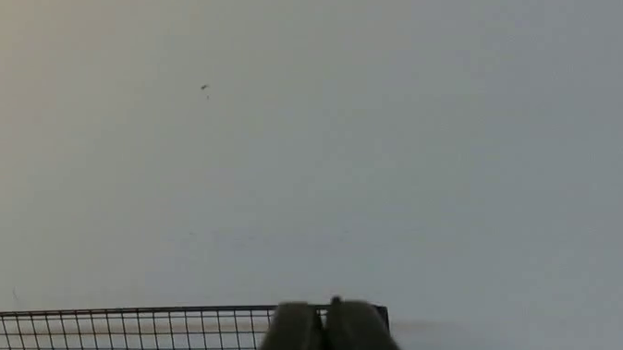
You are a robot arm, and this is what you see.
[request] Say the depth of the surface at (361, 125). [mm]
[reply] 584
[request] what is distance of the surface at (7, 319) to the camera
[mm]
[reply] 731
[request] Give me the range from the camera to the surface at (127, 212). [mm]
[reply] 660
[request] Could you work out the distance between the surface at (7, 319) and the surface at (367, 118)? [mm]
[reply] 376
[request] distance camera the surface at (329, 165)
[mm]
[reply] 601
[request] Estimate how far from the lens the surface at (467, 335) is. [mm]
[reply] 624
